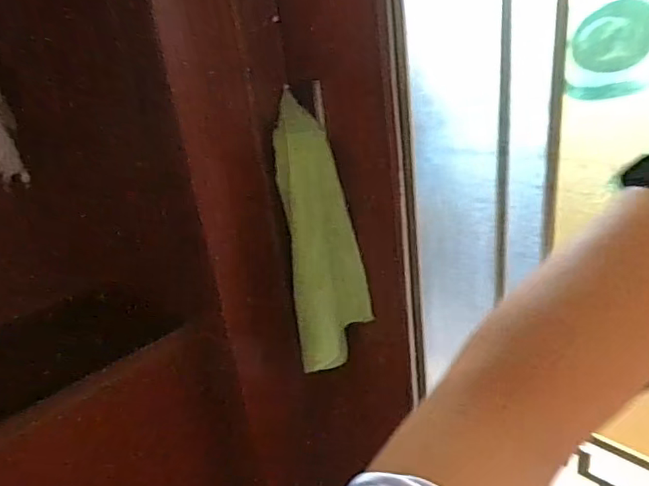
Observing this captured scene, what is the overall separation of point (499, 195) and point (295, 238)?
0.720 feet

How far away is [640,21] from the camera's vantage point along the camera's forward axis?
1.120 feet

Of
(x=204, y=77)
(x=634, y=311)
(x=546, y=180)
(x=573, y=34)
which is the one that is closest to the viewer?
(x=634, y=311)

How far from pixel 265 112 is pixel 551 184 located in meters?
0.31

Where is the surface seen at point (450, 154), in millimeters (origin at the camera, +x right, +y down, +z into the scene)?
(115, -82, 481)

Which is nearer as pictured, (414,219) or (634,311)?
(634,311)

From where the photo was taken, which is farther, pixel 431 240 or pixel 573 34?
pixel 431 240

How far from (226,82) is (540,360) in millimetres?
438

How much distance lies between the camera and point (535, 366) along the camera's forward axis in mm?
220

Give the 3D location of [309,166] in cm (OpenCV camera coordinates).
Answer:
(-1.6, -8.2, 55.9)

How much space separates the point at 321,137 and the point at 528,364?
1.289ft

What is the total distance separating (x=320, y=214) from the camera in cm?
57.5

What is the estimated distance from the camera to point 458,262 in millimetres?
516

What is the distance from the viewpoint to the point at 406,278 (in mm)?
573

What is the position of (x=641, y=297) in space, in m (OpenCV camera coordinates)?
(0.137, 0.024, 0.227)

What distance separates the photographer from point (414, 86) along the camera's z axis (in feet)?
1.59

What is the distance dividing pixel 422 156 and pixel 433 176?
0.075 ft

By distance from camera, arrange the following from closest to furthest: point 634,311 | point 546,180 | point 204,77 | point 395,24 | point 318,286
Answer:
point 634,311, point 546,180, point 395,24, point 204,77, point 318,286

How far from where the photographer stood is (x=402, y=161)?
0.52 m

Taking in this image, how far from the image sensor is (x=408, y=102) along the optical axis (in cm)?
49.9

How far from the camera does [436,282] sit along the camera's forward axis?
1.786 ft

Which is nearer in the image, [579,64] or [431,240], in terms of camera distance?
[579,64]

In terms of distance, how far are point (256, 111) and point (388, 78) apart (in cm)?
15.4
